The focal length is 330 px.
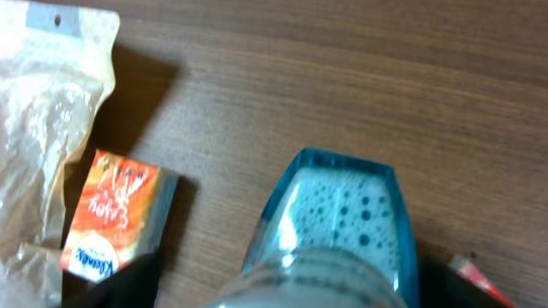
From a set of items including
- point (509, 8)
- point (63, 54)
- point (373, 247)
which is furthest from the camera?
point (63, 54)

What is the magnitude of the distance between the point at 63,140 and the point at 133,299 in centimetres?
18.3

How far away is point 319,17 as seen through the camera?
8.79 inches

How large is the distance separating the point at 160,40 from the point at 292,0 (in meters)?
0.103

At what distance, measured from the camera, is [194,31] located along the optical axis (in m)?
0.244

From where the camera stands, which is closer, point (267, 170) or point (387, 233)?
point (387, 233)

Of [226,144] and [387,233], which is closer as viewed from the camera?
[387,233]

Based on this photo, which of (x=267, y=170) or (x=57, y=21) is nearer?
(x=267, y=170)

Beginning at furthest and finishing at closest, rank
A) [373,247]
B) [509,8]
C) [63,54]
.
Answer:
1. [63,54]
2. [509,8]
3. [373,247]

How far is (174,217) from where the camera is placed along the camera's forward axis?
219mm

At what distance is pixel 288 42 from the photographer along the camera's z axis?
225mm

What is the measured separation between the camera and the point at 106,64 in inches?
8.35

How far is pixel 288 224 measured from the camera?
6.9cm

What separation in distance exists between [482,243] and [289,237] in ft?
0.515

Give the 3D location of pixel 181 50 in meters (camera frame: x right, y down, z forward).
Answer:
(-0.067, -0.077, 0.244)

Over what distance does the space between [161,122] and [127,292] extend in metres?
0.173

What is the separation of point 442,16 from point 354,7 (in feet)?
0.186

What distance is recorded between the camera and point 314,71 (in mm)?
216

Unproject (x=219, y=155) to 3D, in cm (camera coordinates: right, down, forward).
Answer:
(-3.6, 0.1, 22.0)

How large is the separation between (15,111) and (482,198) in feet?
0.991

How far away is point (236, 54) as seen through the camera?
23.2cm

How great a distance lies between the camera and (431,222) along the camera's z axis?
182 mm

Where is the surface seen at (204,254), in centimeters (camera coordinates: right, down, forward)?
(-4.4, 6.3, 20.9)
